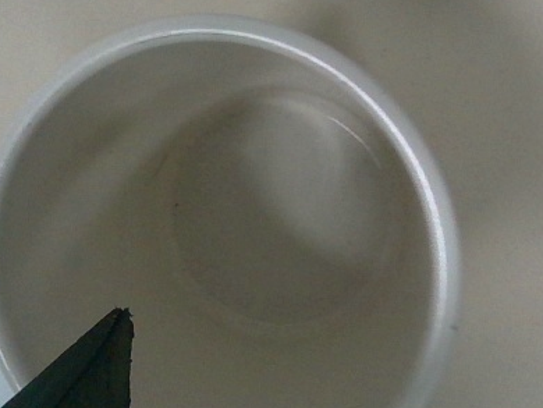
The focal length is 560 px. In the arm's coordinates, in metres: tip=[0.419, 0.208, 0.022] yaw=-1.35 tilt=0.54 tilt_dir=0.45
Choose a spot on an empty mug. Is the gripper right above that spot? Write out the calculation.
Empty mug: at (222, 266)
Where the gripper would land: (347, 255)
Gap right in the picture: about -0.042 m
Gap up in the picture: about -0.005 m
Picture right, in the arm's axes = (cos(yaw), sin(yaw)) = (cos(-1.35), sin(-1.35)) = (0.219, -0.976)
Picture up, in the arm's axes = (-sin(yaw), cos(yaw)) = (0.976, 0.219)
Move = gap right * picture right + gap up * picture up = -0.042 * (0.219, -0.976) + (-0.005) * (0.976, 0.219) = (-0.014, 0.040) m
Goal = tip + move = (0.419, 0.208) + (-0.014, 0.040) = (0.405, 0.248) m
Length of the move = sqrt((-0.014)^2 + 0.040^2) = 0.042 m
Lined up (within 0.02 m)? 0.042 >= 0.02, so no
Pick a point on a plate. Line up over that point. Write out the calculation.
Plate: at (540, 56)
Where the gripper would land: (347, 255)
Gap right in the picture: about 0.060 m
Gap up in the picture: about 0.065 m
Picture right, in the arm's axes = (cos(yaw), sin(yaw)) = (cos(-1.35), sin(-1.35)) = (0.219, -0.976)
Picture up, in the arm's axes = (-sin(yaw), cos(yaw)) = (0.976, 0.219)
Move = gap right * picture right + gap up * picture up = 0.060 * (0.219, -0.976) + 0.065 * (0.976, 0.219) = (0.077, -0.044) m
Goal = tip + move = (0.419, 0.208) + (0.077, -0.044) = (0.496, 0.164) m
Length of the move = sqrt(0.077^2 + (-0.044)^2) = 0.089 m
Lined up to begin with (within 0.02 m)? 0.089 >= 0.02, so no
